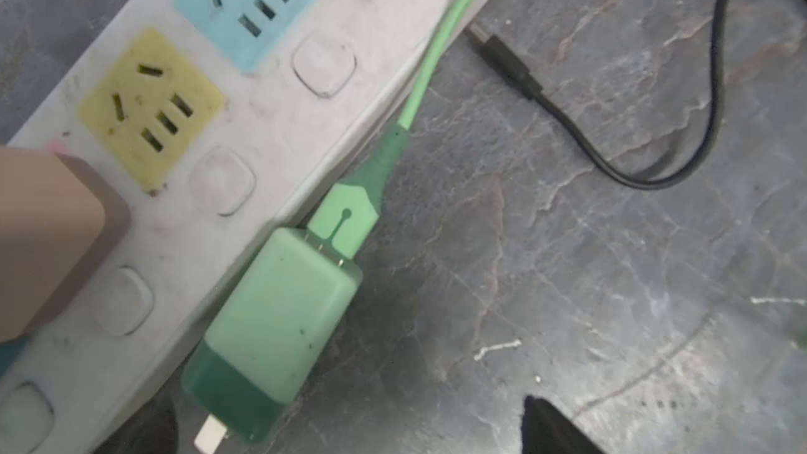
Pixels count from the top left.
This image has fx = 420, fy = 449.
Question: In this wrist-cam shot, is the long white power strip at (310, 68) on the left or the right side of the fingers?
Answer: In this image, the long white power strip at (310, 68) sits on the gripper's left.

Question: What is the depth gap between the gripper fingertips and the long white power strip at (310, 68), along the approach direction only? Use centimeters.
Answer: The forward offset of the long white power strip at (310, 68) from the gripper's fingertips along the gripper's pointing direction is 5.4 centimeters.

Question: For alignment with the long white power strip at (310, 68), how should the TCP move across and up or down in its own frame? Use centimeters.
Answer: The sideways and vertical offset from the gripper's axis to the long white power strip at (310, 68) is 1.1 centimeters left and 6.0 centimeters up.

